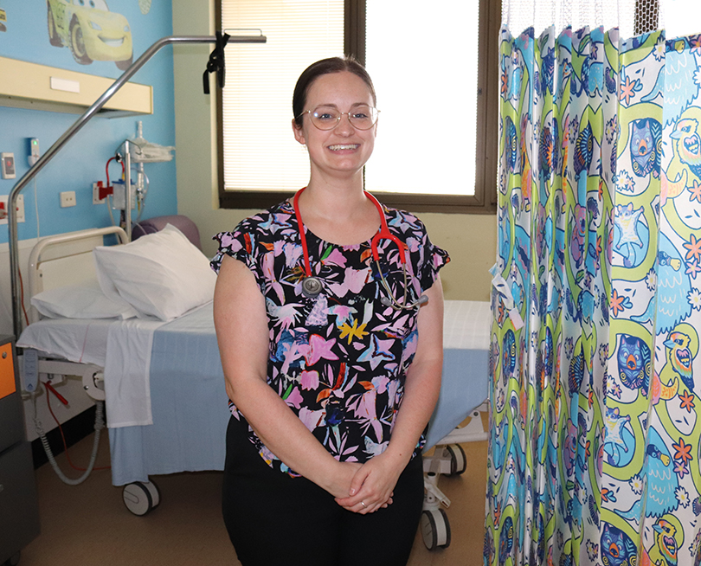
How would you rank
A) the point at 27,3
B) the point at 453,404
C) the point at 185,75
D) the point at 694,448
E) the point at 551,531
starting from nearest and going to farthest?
the point at 694,448 < the point at 551,531 < the point at 453,404 < the point at 27,3 < the point at 185,75

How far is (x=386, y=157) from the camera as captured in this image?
4.21 meters

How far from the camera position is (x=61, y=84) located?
8.74ft

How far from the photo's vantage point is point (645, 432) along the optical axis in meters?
1.33

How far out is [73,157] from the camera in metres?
3.18

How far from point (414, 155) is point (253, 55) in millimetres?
1192

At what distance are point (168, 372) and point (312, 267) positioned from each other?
1.31 meters

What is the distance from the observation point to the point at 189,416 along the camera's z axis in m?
2.39

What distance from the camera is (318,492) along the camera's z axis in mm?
1278

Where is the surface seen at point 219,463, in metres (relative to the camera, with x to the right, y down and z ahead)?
(-0.47, 0.64, 2.41)

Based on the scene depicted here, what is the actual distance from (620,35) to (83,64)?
267cm

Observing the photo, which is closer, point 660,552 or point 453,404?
point 660,552

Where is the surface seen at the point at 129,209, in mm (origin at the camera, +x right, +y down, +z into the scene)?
(-1095, -366, 3352)

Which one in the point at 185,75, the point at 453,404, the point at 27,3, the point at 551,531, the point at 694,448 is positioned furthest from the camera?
the point at 185,75

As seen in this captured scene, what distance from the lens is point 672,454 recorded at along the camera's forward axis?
1.35 m

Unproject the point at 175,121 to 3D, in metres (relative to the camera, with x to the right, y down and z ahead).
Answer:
(-1.09, -1.01, 4.22)

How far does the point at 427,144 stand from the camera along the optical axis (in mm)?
4141

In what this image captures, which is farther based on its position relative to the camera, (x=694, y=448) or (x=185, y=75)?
(x=185, y=75)

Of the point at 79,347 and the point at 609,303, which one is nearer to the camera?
the point at 609,303

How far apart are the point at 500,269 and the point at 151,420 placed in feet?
4.72

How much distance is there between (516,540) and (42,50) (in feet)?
8.90

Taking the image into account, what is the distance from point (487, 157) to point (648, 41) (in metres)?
2.81

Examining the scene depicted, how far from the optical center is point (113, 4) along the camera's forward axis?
3426mm
